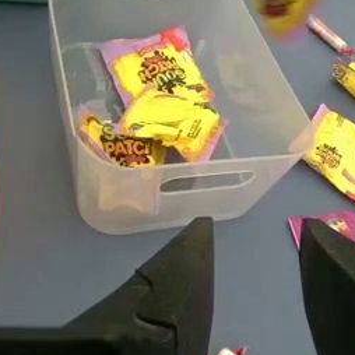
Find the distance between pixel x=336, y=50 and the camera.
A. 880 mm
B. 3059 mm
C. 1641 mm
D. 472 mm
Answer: D
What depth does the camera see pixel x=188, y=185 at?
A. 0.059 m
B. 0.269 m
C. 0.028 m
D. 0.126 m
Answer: B
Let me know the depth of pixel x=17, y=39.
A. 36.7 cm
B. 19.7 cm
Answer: A
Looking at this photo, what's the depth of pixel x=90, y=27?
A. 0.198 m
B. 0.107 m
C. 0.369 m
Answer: C
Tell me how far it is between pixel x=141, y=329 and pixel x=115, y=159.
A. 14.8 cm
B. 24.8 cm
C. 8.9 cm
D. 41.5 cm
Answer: B
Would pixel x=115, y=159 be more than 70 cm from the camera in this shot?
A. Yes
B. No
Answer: B
